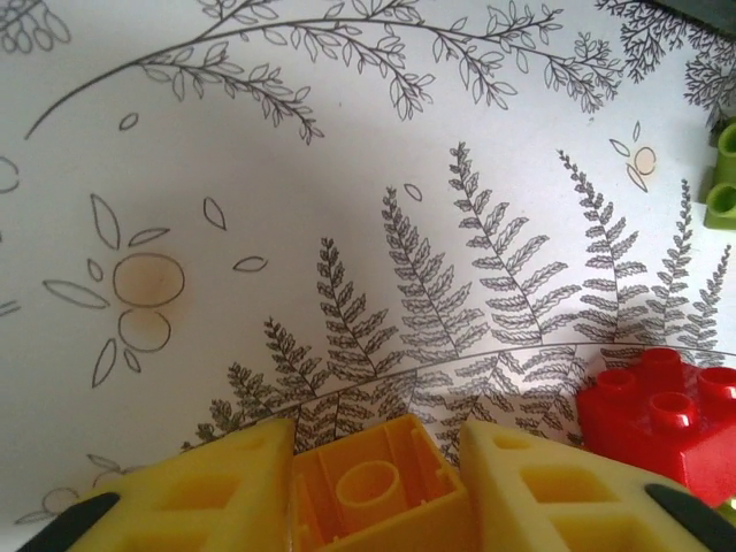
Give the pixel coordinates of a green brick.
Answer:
[725,173]

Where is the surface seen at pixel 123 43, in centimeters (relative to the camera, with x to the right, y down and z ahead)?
(-4.5, -4.2, 8.0)

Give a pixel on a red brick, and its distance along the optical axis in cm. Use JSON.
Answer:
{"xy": [661, 420], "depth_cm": 10.3}

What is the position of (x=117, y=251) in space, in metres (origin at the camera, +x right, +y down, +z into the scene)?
(-0.048, -0.005, 0.085)

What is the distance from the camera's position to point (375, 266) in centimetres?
10.1

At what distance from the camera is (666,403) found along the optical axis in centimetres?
10.4

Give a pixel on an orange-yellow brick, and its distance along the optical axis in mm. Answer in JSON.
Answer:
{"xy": [374, 489], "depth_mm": 91}

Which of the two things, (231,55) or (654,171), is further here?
(654,171)

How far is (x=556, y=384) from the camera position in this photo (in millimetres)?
122

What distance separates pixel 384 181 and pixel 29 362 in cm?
7.8

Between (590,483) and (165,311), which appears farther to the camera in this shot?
(165,311)

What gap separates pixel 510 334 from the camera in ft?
0.377

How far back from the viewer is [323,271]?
98mm

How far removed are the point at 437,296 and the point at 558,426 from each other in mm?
55

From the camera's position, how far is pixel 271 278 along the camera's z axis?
0.310 feet

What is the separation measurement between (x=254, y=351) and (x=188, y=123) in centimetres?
4.7

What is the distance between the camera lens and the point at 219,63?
3.35 inches

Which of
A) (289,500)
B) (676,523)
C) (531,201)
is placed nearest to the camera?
(676,523)

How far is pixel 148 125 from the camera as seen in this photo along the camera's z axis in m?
0.083

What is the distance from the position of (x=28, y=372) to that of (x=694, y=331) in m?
0.171
